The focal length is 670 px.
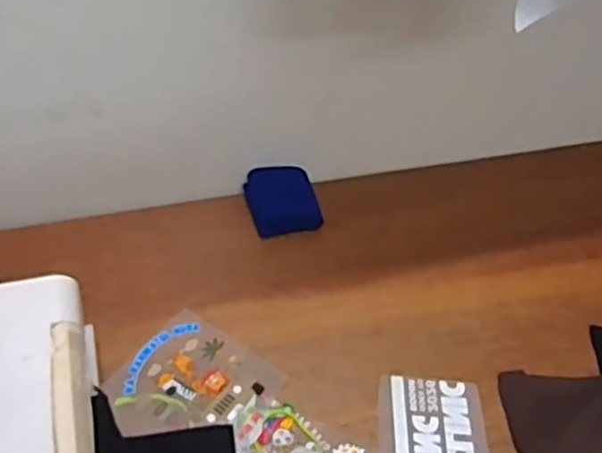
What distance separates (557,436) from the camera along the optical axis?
895 millimetres

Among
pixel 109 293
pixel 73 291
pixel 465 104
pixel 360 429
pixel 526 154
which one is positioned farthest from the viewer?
pixel 526 154

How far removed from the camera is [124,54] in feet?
3.141

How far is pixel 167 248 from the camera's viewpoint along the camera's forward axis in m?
1.072

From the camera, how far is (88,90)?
3.185ft

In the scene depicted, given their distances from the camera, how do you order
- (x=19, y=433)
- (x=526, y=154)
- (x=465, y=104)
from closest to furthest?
(x=19, y=433)
(x=465, y=104)
(x=526, y=154)

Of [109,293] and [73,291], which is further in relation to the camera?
[109,293]

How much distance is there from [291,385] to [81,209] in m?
0.453

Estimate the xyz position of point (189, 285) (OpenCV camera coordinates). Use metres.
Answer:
(-0.173, 0.090, 1.030)

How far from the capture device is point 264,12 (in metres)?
0.984

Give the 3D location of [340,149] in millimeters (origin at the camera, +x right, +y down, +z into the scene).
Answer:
(66, -132, 1145)

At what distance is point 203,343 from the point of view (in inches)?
37.28

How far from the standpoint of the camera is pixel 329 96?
3.572ft

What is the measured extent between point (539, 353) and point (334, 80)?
1.687 ft

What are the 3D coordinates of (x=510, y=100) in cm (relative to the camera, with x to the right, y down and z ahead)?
(35.1, -21.4, 113.8)

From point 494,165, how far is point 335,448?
0.610 m

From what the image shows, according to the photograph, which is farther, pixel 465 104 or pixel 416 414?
pixel 465 104

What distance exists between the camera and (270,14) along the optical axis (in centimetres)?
98.9

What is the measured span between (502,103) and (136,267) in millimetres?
662

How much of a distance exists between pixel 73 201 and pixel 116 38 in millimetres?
284

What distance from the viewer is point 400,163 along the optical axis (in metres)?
1.179

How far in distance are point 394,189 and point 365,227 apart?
0.349ft

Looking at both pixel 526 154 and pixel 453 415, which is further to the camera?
pixel 526 154
